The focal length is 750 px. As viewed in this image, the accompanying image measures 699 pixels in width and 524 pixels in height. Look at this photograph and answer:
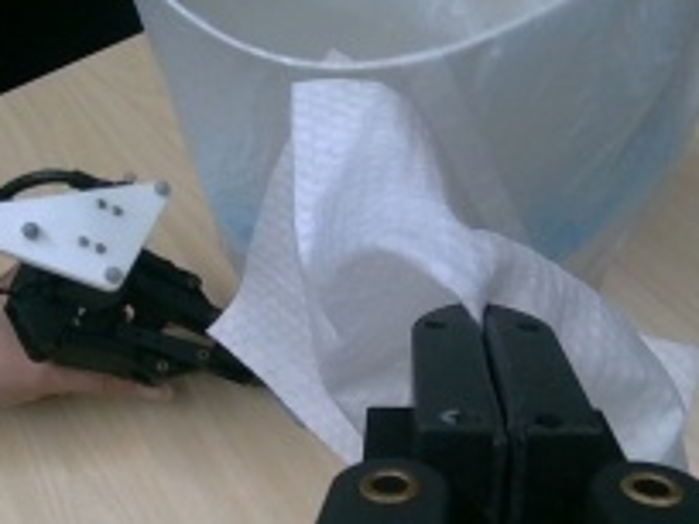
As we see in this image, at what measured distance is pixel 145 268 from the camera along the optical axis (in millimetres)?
392

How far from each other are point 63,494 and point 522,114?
321 mm

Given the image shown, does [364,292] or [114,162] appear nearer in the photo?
[364,292]

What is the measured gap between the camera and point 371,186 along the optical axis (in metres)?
0.17

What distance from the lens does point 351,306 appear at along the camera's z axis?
0.16 meters

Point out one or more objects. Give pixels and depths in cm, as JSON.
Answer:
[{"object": "crumpled towel", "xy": [375, 224], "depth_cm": 15.6}]

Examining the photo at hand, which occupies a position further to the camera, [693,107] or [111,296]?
[111,296]

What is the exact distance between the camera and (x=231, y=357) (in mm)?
397

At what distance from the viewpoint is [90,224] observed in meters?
0.33

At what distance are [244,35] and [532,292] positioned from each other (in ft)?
0.78

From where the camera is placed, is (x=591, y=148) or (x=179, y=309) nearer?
(x=591, y=148)

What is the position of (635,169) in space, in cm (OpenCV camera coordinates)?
(10.5, -3.4, 26.8)

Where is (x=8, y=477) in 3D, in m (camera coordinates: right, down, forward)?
(-0.188, 0.120, 0.417)

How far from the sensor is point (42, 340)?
35.4 cm

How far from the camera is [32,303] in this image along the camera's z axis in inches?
14.11

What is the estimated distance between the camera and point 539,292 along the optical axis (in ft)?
0.49

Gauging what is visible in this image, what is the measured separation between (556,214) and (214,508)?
0.24 meters

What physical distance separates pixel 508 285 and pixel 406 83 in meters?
0.09
